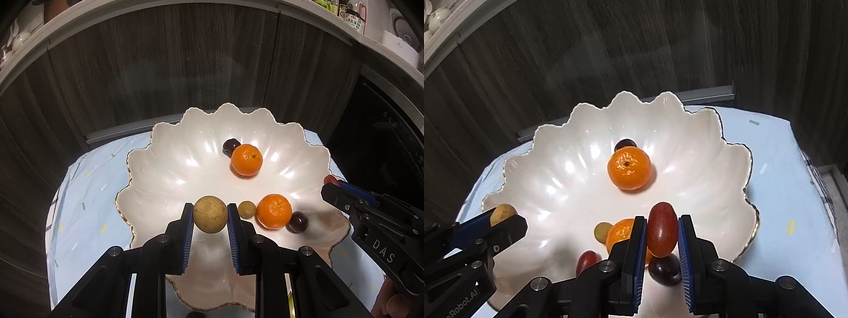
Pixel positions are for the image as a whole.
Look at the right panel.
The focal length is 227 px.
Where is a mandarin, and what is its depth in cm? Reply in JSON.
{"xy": [629, 168], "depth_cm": 22.9}
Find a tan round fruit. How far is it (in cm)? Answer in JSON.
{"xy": [501, 213], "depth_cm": 13.8}
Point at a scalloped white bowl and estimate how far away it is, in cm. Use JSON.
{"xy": [548, 167], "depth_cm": 27.3}
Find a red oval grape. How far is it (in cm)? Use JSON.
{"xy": [662, 233], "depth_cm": 11.0}
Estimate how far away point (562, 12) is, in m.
0.322
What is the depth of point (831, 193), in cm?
66.0
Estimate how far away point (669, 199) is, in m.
0.236
